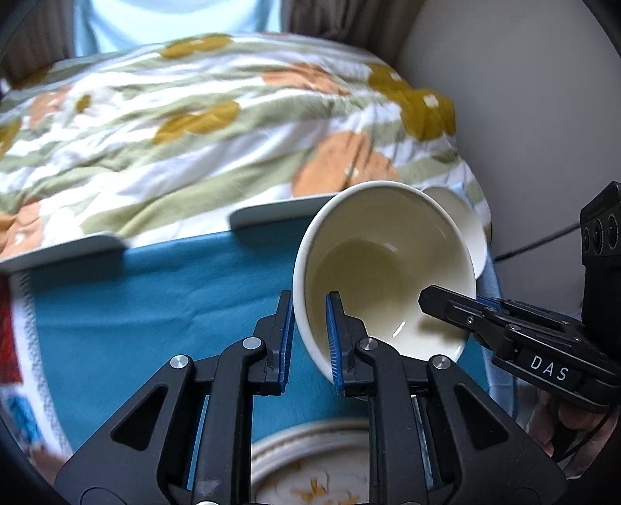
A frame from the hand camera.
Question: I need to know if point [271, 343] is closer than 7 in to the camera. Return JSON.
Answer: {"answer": true}

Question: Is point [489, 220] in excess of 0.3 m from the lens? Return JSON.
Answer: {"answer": true}

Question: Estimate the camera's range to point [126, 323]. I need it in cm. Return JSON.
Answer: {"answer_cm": 15.7}

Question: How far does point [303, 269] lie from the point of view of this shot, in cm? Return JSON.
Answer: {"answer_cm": 9.5}

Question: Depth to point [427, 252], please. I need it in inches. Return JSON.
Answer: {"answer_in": 5.6}

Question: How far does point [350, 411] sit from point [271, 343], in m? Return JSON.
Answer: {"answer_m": 0.167}

